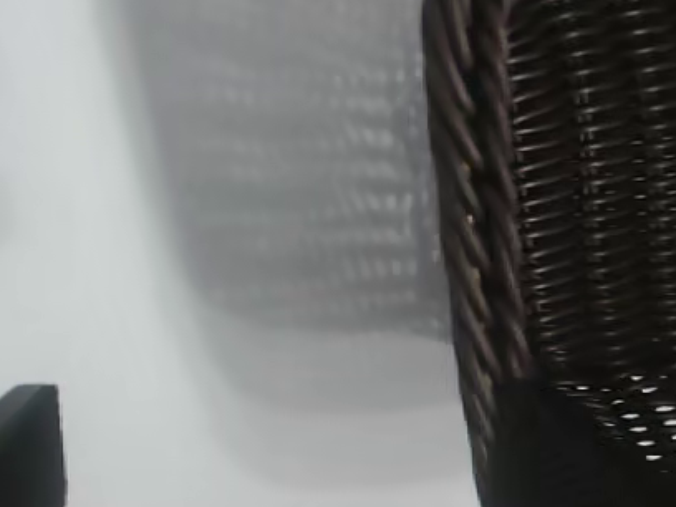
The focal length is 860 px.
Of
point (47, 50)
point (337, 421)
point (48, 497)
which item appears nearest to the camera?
point (48, 497)

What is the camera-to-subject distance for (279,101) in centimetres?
27.8

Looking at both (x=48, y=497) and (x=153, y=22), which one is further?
(x=153, y=22)

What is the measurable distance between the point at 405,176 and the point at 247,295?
0.219ft

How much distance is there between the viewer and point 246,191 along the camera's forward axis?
0.925 ft

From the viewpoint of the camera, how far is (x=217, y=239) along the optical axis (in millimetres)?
284

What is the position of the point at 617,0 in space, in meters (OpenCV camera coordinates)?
(0.089, -0.081, 0.280)

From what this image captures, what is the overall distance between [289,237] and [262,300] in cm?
2.4

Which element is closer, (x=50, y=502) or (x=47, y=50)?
(x=50, y=502)

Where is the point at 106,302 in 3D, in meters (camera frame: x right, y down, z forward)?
(-0.077, 0.016, 0.283)

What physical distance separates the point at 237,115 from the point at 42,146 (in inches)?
2.51

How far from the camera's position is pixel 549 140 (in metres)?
0.290

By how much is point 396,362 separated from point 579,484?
20.2 cm

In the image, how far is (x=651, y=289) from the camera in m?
0.295

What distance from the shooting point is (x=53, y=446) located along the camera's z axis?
11.2 centimetres

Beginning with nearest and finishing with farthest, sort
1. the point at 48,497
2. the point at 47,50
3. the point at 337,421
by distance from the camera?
the point at 48,497
the point at 47,50
the point at 337,421

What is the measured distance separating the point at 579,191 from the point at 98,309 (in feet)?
0.543

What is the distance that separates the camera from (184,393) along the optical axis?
29.3cm

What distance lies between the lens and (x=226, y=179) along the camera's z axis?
0.280 meters

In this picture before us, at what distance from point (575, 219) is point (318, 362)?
0.099 m

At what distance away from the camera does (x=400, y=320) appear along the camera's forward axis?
0.979 ft

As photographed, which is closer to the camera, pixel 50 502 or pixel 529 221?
pixel 50 502

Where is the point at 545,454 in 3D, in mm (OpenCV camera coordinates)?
(25, 25, 108)
